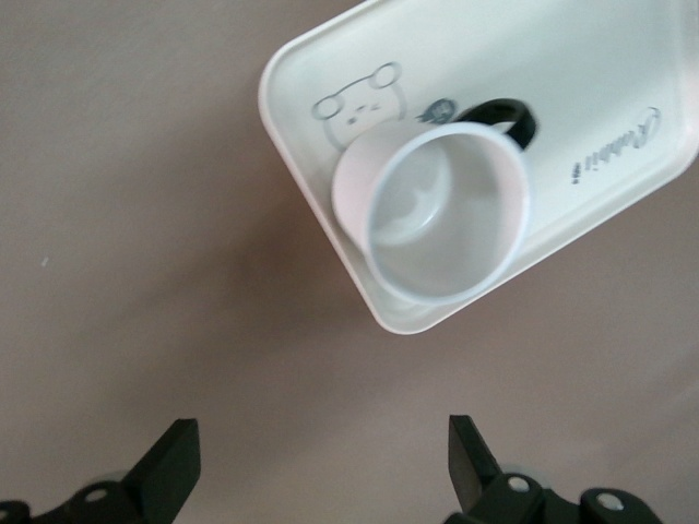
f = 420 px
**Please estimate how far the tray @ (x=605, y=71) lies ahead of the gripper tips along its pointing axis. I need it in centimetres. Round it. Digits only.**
16

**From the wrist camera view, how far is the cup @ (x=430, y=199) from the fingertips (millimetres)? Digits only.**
188

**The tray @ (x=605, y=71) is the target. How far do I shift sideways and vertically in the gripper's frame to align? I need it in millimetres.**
right by 193; up by 190

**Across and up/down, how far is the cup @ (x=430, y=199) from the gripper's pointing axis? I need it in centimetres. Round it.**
right by 7; up by 10

